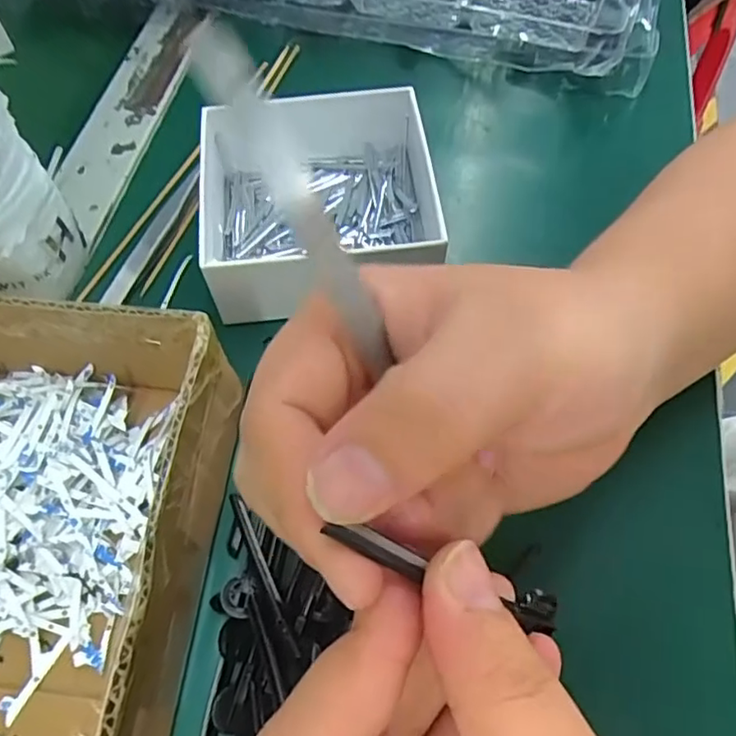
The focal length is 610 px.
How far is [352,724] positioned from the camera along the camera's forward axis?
9.8 cm

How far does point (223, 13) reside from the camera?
0.371 m

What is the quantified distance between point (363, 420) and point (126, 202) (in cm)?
27.7

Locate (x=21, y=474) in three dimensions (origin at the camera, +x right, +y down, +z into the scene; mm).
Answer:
(-127, 39, 223)

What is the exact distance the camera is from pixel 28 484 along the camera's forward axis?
0.732ft

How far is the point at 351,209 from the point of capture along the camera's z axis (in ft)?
1.005

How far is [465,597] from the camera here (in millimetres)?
109

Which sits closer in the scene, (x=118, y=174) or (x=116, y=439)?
(x=116, y=439)

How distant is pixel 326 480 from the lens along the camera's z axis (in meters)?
0.105

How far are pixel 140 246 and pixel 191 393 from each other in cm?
14.8

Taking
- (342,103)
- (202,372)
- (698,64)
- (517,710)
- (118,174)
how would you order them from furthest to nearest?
(698,64) → (118,174) → (342,103) → (202,372) → (517,710)

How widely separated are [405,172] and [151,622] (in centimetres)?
24.1

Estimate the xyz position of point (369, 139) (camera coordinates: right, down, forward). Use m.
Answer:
(0.001, -0.119, 0.317)

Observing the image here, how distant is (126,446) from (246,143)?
0.164 m

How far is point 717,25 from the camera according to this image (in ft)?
3.331

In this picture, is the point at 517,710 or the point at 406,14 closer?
the point at 517,710

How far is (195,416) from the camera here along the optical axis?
20.5 cm

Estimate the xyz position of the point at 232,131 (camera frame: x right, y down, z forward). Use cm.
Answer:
(-6.8, -11.8, 30.3)

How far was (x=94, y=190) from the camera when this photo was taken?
12.85 inches

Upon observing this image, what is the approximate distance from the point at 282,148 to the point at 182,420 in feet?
0.584

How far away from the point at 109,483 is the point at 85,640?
2.16 inches

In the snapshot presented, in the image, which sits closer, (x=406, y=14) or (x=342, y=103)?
(x=342, y=103)

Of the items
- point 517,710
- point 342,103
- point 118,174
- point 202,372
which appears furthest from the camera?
point 118,174
